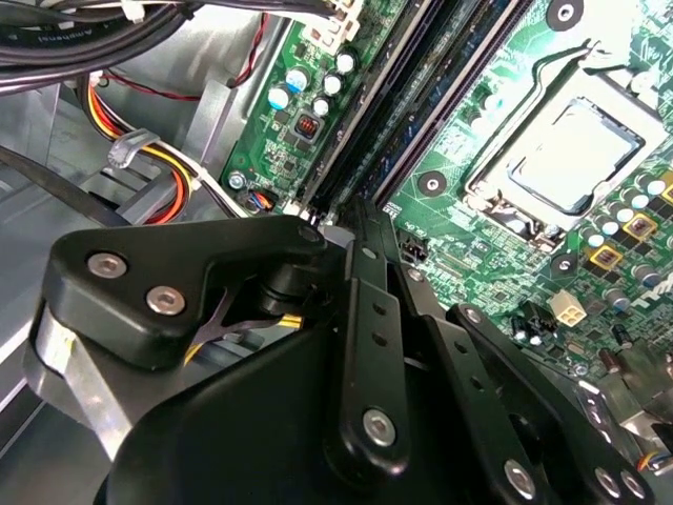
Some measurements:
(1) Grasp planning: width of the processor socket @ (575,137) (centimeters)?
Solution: 5.2cm
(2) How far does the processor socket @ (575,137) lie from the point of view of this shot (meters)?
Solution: 0.157m
